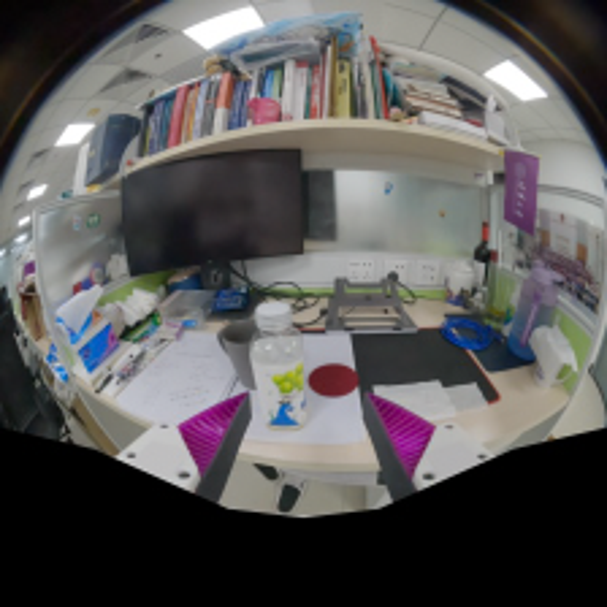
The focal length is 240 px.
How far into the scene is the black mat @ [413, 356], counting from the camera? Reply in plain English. Relative to the camera, the black mat @ [413, 356] sits at a depth of 447 mm.
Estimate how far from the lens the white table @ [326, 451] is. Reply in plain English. The depth at the white table @ [326, 451] is 266 mm.
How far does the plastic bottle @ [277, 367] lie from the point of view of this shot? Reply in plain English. Looking through the camera, the plastic bottle @ [277, 367] is about 240 mm away.
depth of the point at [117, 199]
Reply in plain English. In this image, the depth of the point at [117, 199] is roughly 497 mm.
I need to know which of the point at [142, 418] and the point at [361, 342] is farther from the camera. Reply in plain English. Between the point at [361, 342] and the point at [142, 418], the one that lies farther from the camera is the point at [361, 342].
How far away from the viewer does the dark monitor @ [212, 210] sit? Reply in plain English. Measured from the camera, the dark monitor @ [212, 210] is 587 mm away.
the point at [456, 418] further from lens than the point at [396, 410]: yep
